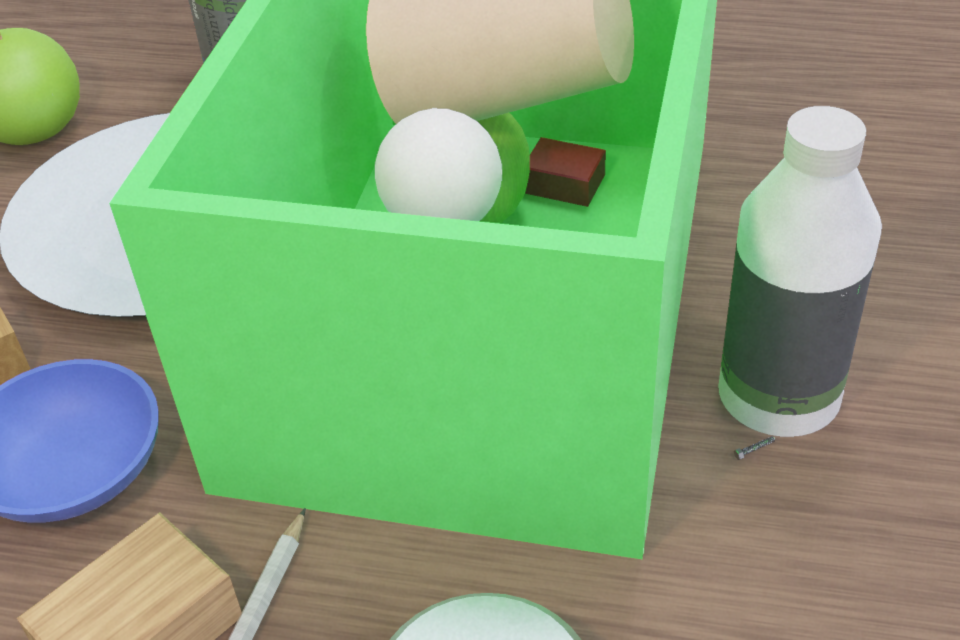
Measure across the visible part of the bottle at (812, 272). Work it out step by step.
True span ≈ 5.6 cm
Endpoints: (734, 261), (869, 280)
Span in the image = √((869 − 734)² + (280 − 261)²) = 136 px
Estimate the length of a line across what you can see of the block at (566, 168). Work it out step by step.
True span ≈ 3.5 cm
Endpoints: (560, 200), (571, 143)
Span in the image = √((571 − 560)² + (200 − 143)²) = 58 px
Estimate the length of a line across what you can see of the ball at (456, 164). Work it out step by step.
True span ≈ 5.5 cm
Endpoints: (377, 156), (501, 169)
Span in the image = √((501 − 377)² + (169 − 156)²) = 125 px
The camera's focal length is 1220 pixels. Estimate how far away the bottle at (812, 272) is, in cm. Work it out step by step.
Distance from the camera = focal length × true span ÷ span in the image = 1220 × 5.6 ÷ 136 = 50.2 cm
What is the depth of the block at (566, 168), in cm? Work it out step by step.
Distance from the camera = focal length × true span ÷ span in the image = 1220 × 3.5 ÷ 58 = 73.6 cm
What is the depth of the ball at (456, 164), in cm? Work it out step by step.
Distance from the camera = focal length × true span ÷ span in the image = 1220 × 5.5 ÷ 125 = 53.7 cm
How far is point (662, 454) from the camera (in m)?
0.564
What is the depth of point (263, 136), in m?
0.552
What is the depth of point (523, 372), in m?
0.457
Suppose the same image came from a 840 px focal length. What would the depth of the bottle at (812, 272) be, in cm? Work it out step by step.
Distance from the camera = focal length × true span ÷ span in the image = 840 × 5.6 ÷ 136 = 34.6 cm
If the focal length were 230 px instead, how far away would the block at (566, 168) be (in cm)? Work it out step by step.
Distance from the camera = focal length × true span ÷ span in the image = 230 × 3.5 ÷ 58 = 13.9 cm
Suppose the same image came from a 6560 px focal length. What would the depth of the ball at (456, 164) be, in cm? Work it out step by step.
Distance from the camera = focal length × true span ÷ span in the image = 6560 × 5.5 ÷ 125 = 288.6 cm
